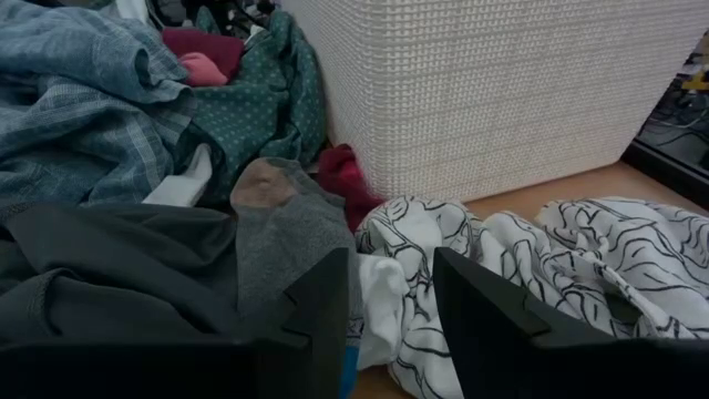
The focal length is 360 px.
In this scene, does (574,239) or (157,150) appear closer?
(574,239)

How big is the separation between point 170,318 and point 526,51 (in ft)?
0.801

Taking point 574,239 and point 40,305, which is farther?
point 574,239

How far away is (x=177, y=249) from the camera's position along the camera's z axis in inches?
7.56

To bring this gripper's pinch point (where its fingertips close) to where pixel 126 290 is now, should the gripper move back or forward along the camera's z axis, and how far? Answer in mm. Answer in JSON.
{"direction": "forward", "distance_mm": 35}

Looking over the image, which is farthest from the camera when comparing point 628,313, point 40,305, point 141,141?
point 141,141

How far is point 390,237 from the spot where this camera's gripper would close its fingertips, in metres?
0.099

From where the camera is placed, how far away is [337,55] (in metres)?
0.265

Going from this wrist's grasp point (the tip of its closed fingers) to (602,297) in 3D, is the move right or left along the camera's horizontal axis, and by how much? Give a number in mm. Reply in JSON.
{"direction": "right", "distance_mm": 102}

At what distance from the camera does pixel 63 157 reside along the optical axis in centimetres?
24.8

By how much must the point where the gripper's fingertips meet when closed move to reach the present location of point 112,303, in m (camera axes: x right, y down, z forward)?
(-0.107, 0.021, 0.030)

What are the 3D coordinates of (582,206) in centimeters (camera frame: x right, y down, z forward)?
(13.2, 0.3, 21.2)

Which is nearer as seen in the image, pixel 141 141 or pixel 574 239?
pixel 574 239

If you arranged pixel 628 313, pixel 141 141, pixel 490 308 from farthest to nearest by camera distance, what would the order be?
pixel 141 141 > pixel 628 313 > pixel 490 308

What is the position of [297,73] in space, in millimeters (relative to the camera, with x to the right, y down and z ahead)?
(-58, -120, 334)

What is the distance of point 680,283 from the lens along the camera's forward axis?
0.151m

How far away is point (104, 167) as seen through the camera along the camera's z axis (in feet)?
0.850

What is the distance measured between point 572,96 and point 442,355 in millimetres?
214

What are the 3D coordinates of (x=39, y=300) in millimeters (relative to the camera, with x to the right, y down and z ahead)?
(-119, 37, 132)

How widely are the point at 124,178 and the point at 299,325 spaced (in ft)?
0.761

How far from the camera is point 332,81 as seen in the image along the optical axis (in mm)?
297

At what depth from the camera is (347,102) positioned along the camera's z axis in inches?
10.67

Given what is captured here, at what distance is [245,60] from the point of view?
32.5 cm

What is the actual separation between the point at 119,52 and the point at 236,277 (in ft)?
0.513

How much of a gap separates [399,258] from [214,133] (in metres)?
0.168

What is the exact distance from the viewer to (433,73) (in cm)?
21.1

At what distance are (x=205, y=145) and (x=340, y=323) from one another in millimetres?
227
